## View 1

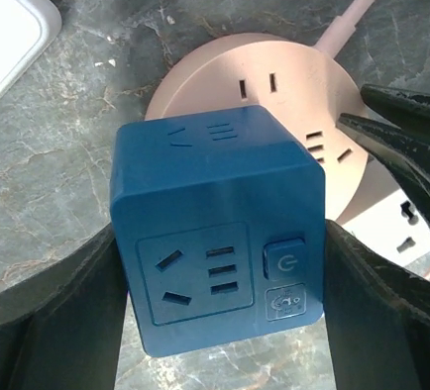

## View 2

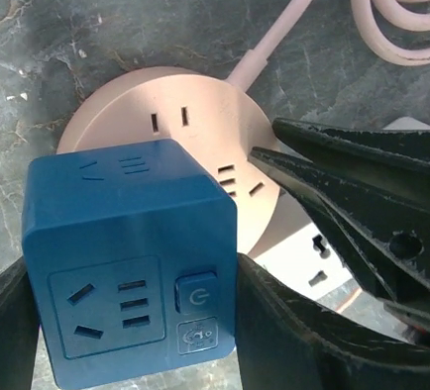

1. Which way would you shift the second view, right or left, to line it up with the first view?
right
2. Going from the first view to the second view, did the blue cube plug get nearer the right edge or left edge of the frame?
left edge
